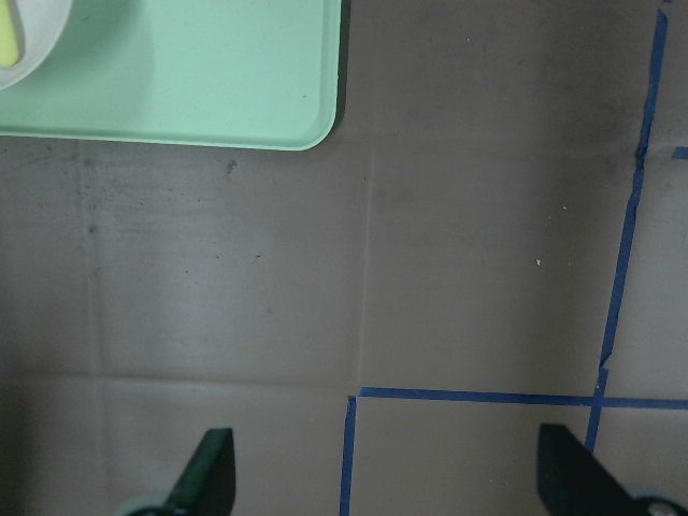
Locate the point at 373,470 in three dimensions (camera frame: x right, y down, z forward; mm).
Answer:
(28, 209, 495)

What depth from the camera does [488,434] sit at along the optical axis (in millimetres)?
485

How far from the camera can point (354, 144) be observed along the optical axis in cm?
42.3

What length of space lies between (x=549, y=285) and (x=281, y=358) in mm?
255

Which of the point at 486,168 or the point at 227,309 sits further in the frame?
the point at 227,309

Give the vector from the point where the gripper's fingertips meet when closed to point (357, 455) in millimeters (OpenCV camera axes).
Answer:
(-1, 135, 331)

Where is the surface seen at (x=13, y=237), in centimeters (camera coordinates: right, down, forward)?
(-29.5, -2.0, 44.1)

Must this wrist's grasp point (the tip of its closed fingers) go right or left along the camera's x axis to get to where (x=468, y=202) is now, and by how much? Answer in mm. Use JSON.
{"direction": "right", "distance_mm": 94}

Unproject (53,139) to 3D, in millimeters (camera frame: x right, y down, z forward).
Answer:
(-248, -102, 422)

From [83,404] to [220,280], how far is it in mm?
187

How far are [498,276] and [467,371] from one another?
3.75 inches

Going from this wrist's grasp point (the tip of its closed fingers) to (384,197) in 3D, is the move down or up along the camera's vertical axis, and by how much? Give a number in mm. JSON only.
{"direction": "up", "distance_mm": 112}

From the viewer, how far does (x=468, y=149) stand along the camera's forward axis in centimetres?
42.4

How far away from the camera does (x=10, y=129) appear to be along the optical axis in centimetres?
42.0

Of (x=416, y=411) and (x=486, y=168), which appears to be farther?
(x=416, y=411)

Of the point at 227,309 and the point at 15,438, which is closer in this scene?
the point at 227,309

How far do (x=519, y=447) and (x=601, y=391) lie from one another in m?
0.095

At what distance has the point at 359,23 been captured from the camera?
40.1 cm

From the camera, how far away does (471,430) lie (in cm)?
48.5

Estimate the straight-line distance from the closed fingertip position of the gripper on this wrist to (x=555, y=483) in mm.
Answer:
52

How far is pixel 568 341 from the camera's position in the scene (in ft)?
1.519

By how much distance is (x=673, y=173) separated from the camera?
0.427m

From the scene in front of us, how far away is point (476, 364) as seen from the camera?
18.46 inches

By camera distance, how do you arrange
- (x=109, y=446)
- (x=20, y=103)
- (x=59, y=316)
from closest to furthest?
(x=20, y=103) → (x=59, y=316) → (x=109, y=446)

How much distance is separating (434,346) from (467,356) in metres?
0.032

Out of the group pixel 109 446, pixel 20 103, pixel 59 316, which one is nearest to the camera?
pixel 20 103

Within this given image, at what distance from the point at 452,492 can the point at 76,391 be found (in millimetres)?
380
